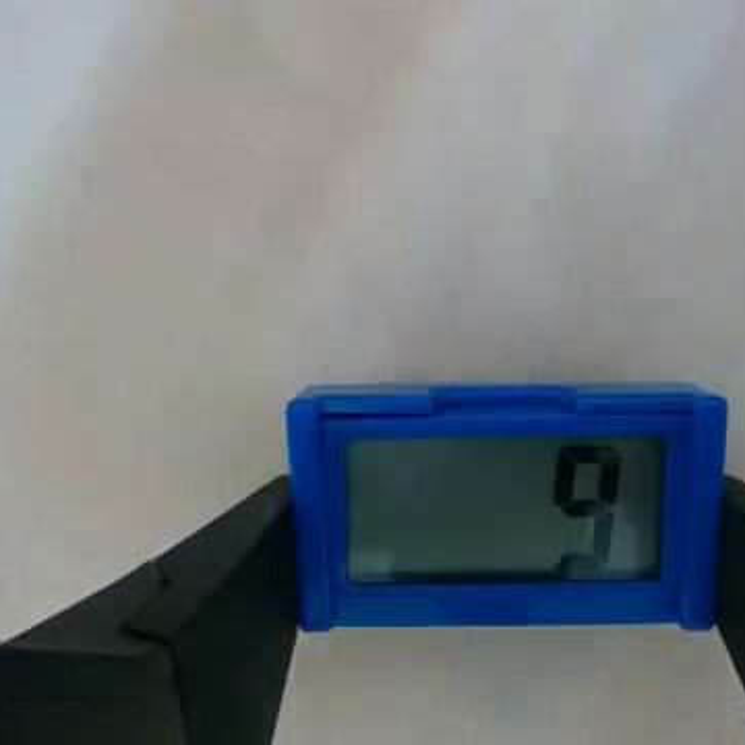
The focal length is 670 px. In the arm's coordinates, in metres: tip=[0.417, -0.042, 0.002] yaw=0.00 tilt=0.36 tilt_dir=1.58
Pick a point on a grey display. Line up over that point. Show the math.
Grey display: pixel (477, 510)
Where the gripper would land: (496, 496)
Offset right in the picture: about -0.003 m
Offset up in the picture: about -0.001 m
Picture right, in the arm's axes = (cos(yaw), sin(yaw)) = (cos(0.00), sin(0.00)) = (1.000, 0.000)
Picture up, in the arm's axes = (-sin(yaw), cos(yaw)) = (0.000, 1.000)
Move = offset right * picture right + offset up * picture up = -0.003 * (1.000, 0.000) + (-0.001) * (0.000, 1.000) = (-0.003, -0.001) m
New position = tip + move = (0.417, -0.042) + (-0.003, -0.001) = (0.414, -0.043) m
Length of the move = sqrt((-0.003)^2 + (-0.001)^2) = 0.003 m
Lined up before the move (within 0.02 m)? 0.003 < 0.02, so yes
